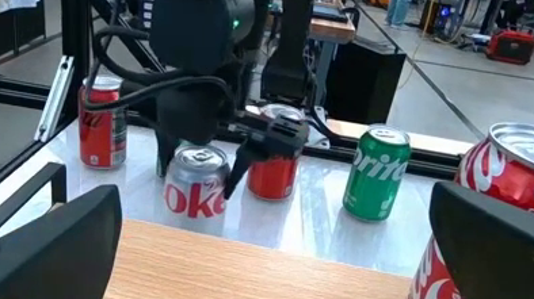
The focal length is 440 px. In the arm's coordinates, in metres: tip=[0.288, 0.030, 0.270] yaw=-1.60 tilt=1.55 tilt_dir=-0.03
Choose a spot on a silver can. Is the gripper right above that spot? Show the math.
Silver can: pixel (199, 167)
Going straight down, the gripper lands: below the picture
Error right in the picture ~ -0.030 m
Error up in the picture ~ 0.302 m
Picture right, in the arm's axes = (cos(yaw), sin(yaw)) = (cos(-1.60), sin(-1.60)) = (-0.029, -1.000)
Picture up, in the arm's axes = (-sin(yaw), cos(yaw)) = (1.000, -0.029)
Move = error right * picture right + error up * picture up = -0.030 * (-0.029, -1.000) + 0.302 * (1.000, -0.029) = (0.303, 0.021) m
Goal = tip + move = (0.288, 0.030) + (0.303, 0.021) = (0.591, 0.051) m
Distance to move = sqrt(0.303**2 + 0.021**2) = 0.304 m
Lined up (within 0.02 m)? 0.304 >= 0.02, so no
